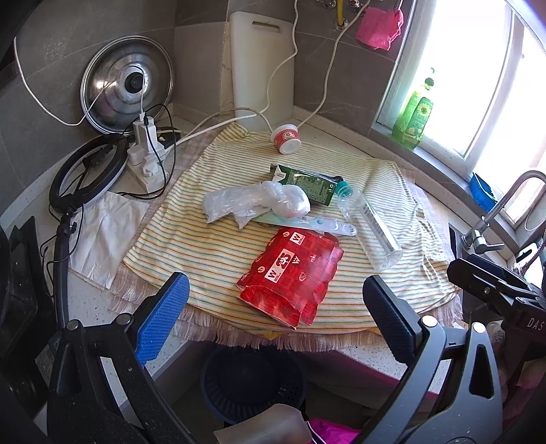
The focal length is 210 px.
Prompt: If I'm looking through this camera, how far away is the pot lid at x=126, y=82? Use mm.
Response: ~359 mm

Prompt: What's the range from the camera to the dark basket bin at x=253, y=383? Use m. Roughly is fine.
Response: ~0.51 m

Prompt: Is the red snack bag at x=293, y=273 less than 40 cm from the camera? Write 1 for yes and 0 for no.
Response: 1

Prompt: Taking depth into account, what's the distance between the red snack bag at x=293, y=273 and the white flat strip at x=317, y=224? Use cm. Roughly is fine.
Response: ~10 cm

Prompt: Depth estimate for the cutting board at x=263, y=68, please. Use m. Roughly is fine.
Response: ~0.47 m

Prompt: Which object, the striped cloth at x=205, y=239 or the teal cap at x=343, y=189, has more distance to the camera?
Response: The teal cap

